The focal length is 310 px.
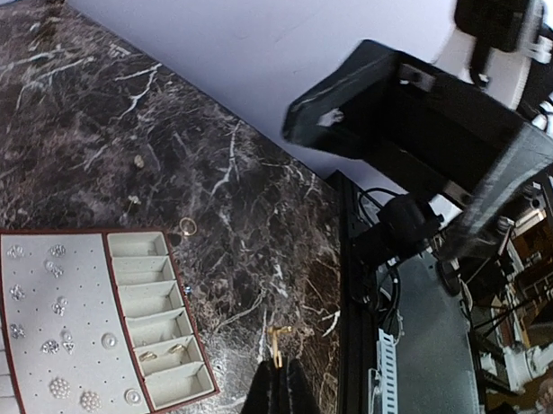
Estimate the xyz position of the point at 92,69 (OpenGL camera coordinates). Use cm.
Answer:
(-25.9, 19.4, -35.1)

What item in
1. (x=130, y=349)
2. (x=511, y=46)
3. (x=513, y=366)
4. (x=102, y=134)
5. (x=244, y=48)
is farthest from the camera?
(x=513, y=366)

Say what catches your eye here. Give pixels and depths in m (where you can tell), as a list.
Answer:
- small gold ring (275, 347)
- tray (142, 270): 0.240 m

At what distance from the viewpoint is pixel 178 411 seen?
0.203 metres

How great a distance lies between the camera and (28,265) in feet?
0.565

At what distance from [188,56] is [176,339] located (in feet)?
1.636

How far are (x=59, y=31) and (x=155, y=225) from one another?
1.203 ft

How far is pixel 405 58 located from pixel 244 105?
471 mm

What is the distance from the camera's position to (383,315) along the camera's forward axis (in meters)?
0.456

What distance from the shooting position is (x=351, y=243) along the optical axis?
0.496 meters

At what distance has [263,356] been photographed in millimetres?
286

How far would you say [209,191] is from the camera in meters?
0.375

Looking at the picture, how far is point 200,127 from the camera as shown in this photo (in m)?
0.435

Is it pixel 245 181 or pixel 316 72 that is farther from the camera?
pixel 316 72

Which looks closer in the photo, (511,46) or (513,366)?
(511,46)

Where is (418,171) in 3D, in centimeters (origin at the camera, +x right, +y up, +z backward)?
(7.6, 1.9, -15.3)

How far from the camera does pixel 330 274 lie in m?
0.432

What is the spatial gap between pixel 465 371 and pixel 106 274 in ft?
2.382
